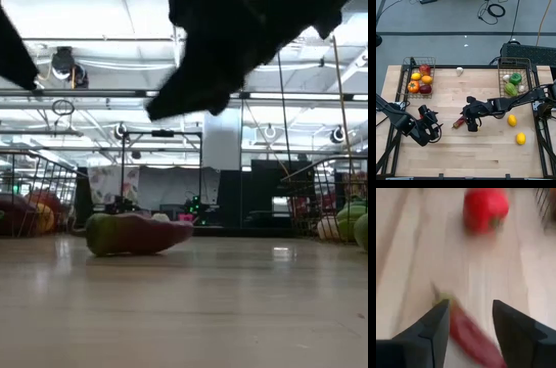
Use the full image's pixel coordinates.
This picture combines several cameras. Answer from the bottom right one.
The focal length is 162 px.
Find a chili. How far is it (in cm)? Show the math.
Location: (466, 333)
Edge pixels: (453, 338), (474, 320)
Apparent size = sqrt((474 - 453)^2 + (338 - 320)^2) = 28 px
Physical size ≈ 3.5 cm
Depth = focal length * physical size / apparent size = 162 * 3.5 / 28 = 20.2 cm
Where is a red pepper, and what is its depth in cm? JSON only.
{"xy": [486, 208], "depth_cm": 26.2}
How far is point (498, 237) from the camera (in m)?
0.316
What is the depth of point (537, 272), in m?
0.281
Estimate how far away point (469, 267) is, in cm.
27.8
